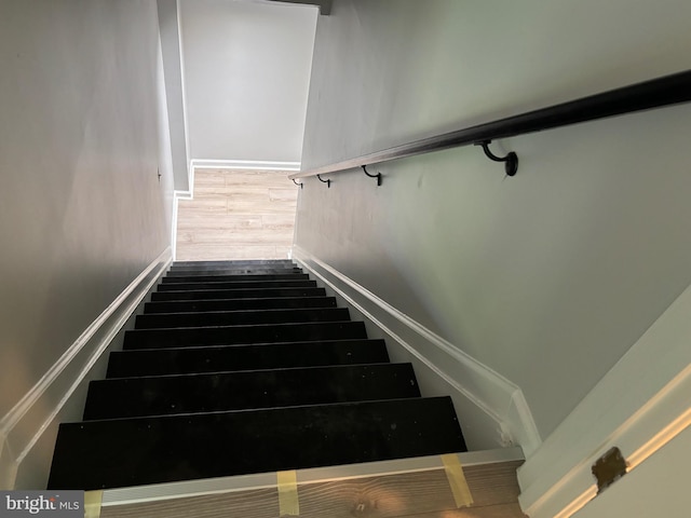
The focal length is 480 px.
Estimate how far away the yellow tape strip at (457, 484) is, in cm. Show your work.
Edges: (448, 454), (466, 507)
Actual size ≈ 13.0 cm
Size in the image = √((466 − 448)² + (507 − 454)²) = 56 px
Depth = focal length × actual size ÷ size in the image = 480 × 13.0 ÷ 56 = 111.4 cm
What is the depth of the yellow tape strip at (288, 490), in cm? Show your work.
Edges: (286, 471), (290, 516)
Actual size ≈ 9.7 cm
Size in the image = √((290 − 286)² + (516 − 471)²) = 45 px
Depth = focal length × actual size ÷ size in the image = 480 × 9.7 ÷ 45 = 103.5 cm
